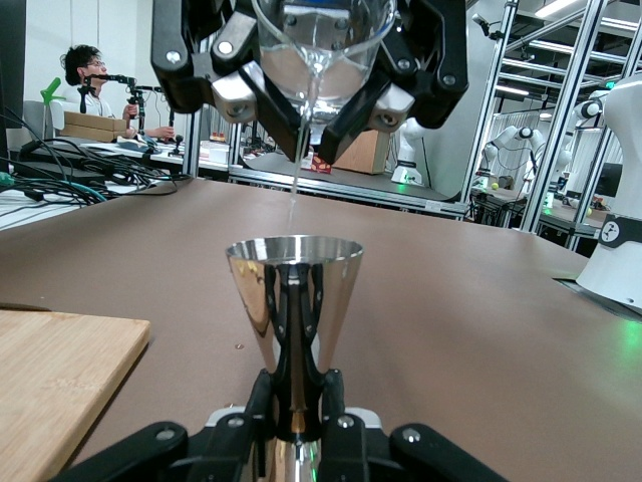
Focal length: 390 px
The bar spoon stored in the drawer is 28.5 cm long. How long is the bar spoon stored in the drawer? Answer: The bar spoon is 28.5 cm long.
Estimate the camera's range to the steel jigger @ (293, 291). (in m) Tell me briefly. Answer: I'd estimate 0.116 meters.
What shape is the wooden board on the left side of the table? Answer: Flat and rectangular
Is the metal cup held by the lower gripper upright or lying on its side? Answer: Upright
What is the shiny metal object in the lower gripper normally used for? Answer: It is normally used for measuring liquids when mixing drinks.
